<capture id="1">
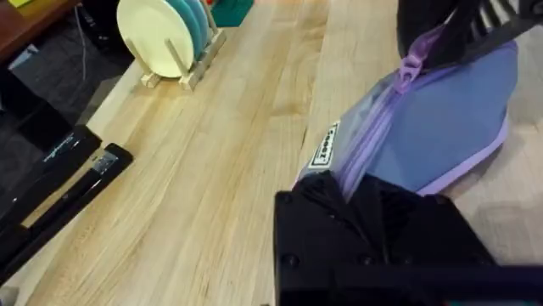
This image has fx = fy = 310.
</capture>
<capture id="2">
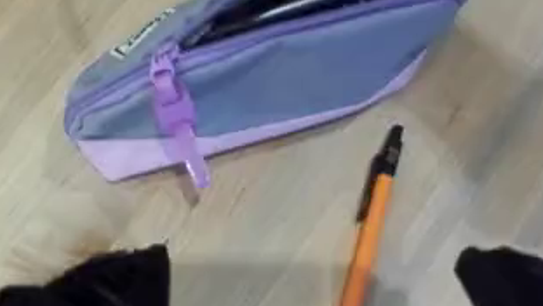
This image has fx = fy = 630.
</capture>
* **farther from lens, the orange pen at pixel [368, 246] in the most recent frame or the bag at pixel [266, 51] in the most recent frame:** The orange pen.
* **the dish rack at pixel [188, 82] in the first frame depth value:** 0.421 metres.
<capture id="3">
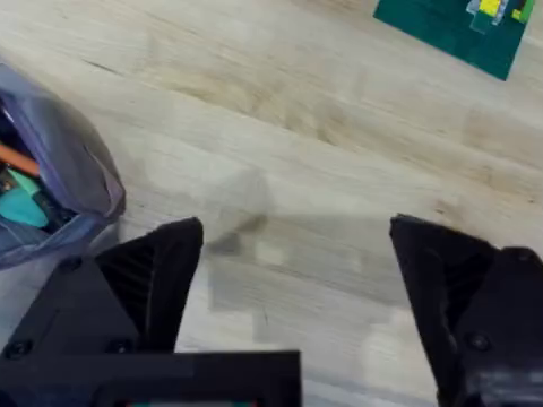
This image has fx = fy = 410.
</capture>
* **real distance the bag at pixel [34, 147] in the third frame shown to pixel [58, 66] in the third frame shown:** 0.139 metres.
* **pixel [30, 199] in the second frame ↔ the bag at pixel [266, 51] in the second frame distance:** 0.170 metres.
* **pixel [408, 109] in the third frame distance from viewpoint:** 0.423 metres.
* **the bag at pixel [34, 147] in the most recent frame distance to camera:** 0.297 metres.
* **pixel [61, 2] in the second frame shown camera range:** 0.404 metres.
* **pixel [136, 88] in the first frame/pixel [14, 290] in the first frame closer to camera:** Pixel [14, 290] in the first frame.
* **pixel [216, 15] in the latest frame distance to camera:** 0.413 metres.
